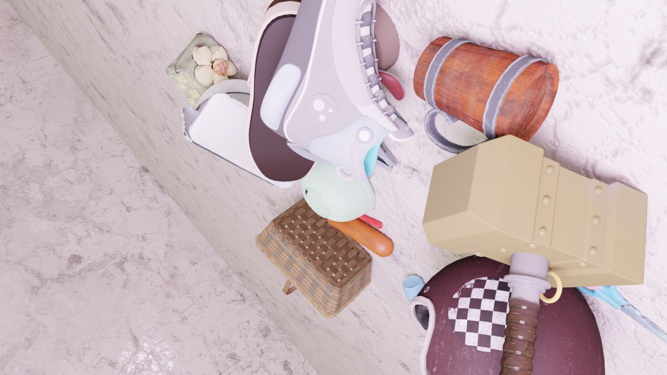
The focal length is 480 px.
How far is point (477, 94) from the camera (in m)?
0.424
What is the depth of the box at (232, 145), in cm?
80.1
